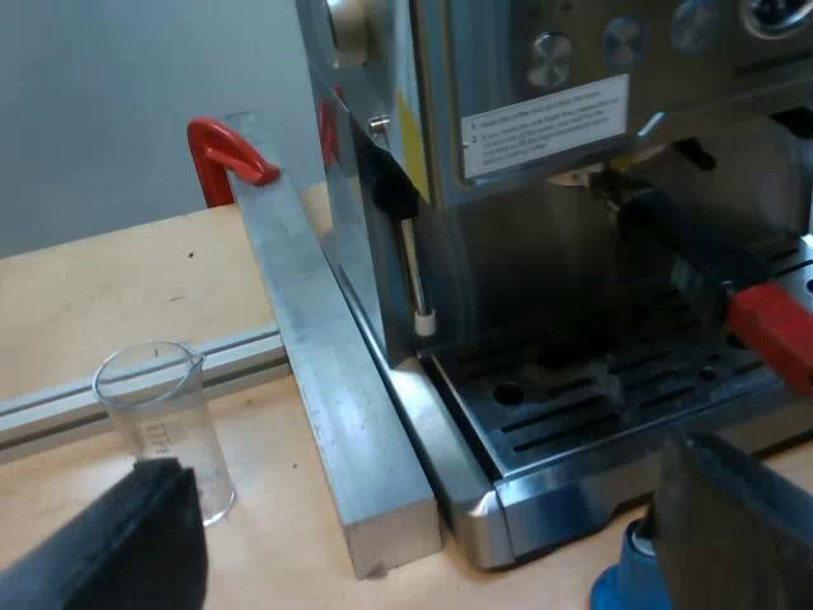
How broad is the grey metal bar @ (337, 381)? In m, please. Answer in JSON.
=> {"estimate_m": 0.050}
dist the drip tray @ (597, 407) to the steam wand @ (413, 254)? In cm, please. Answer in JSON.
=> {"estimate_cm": 13.7}
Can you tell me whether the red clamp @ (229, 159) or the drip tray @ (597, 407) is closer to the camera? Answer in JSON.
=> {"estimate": "drip tray"}
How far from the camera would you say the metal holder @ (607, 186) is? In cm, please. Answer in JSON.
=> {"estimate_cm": 34.9}
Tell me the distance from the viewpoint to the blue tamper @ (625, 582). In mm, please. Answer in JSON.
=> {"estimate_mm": 373}
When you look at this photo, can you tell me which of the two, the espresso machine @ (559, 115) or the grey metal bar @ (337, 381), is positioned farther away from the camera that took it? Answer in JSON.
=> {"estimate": "grey metal bar"}
